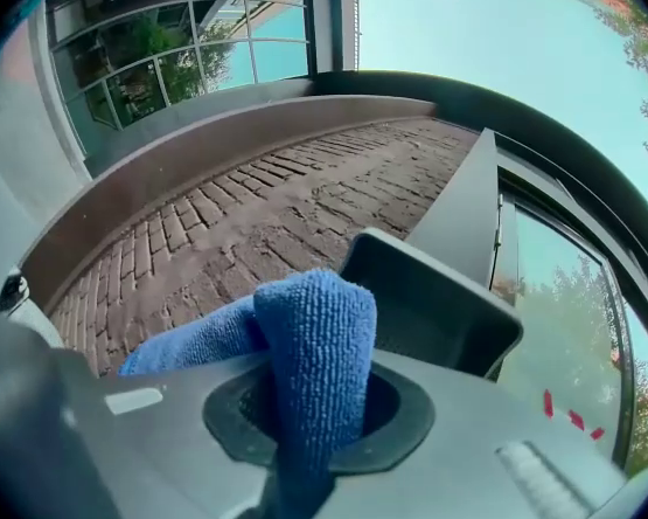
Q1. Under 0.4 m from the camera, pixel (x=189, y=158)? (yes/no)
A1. No

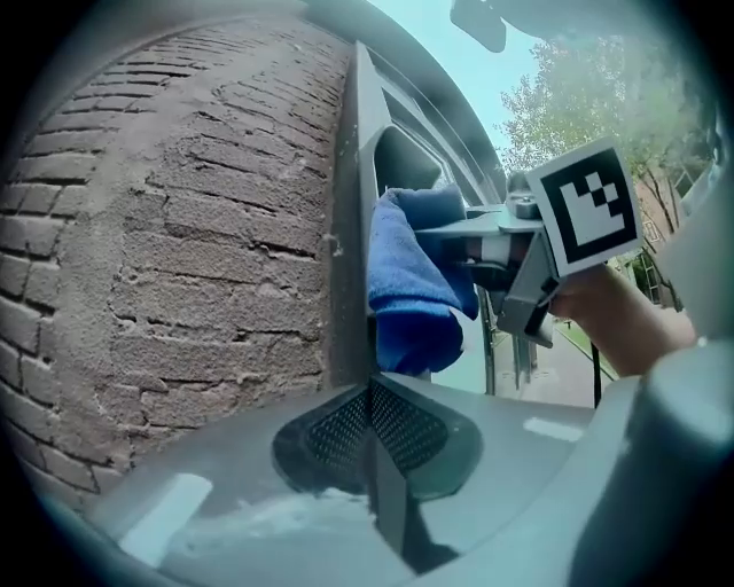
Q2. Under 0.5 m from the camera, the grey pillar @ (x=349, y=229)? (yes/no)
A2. Yes

